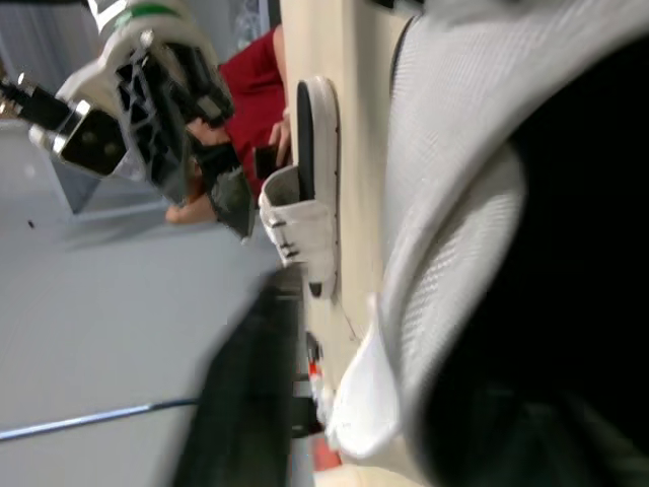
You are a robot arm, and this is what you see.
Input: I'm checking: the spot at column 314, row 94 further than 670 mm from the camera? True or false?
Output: False.
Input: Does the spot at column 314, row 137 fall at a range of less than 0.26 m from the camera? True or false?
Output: False.
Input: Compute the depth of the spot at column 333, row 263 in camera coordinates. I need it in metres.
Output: 0.440 m.
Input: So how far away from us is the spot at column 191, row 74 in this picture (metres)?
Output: 0.216 m.
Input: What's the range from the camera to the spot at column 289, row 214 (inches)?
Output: 16.1 in.
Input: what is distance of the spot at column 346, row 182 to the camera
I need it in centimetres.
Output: 37.4 cm.
